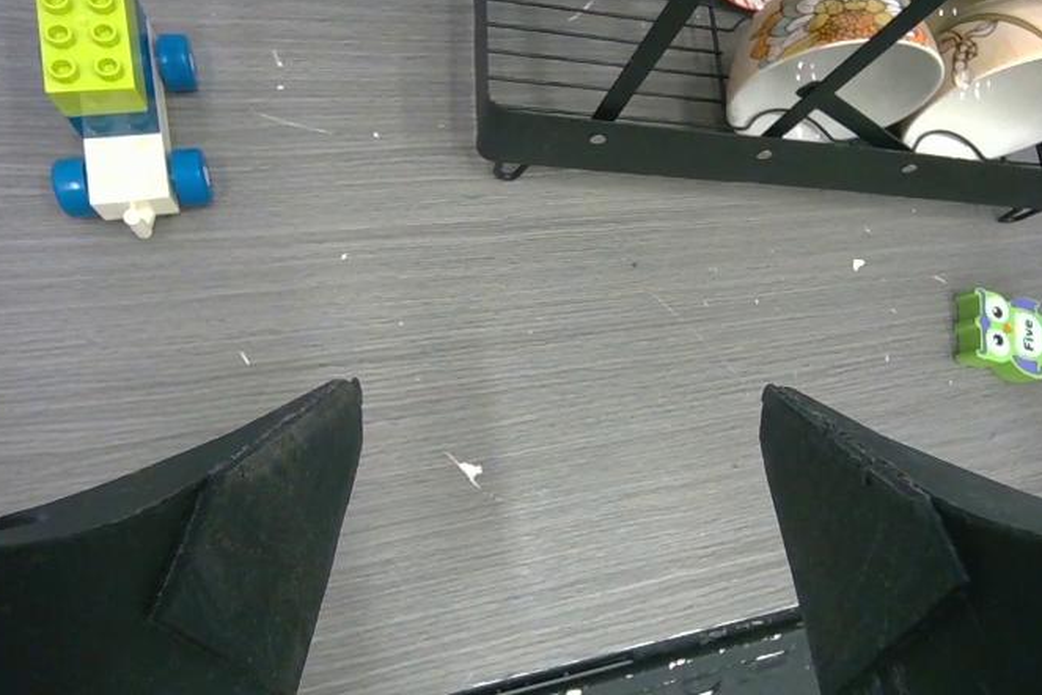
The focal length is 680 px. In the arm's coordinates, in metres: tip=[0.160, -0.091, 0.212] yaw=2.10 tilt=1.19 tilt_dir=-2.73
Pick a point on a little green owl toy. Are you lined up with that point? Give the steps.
Little green owl toy: at (1008, 334)
Where the gripper would land, going straight down: (448, 475)
Gap right in the picture ~ 0.348 m
Gap up in the picture ~ 0.095 m
Picture right, in the arm's axes = (cos(yaw), sin(yaw)) = (cos(2.10), sin(2.10)) = (-0.505, 0.863)
Picture up, in the arm's axes = (-sin(yaw), cos(yaw)) = (-0.863, -0.505)
Move = gap right * picture right + gap up * picture up = 0.348 * (-0.505, 0.863) + 0.095 * (-0.863, -0.505) = (-0.258, 0.252) m
New position = tip + move = (0.160, -0.091) + (-0.258, 0.252) = (-0.098, 0.161) m
Distance to move = sqrt((-0.258)**2 + 0.252**2) = 0.361 m
Lined up (within 0.02 m)? 0.361 >= 0.02, so no
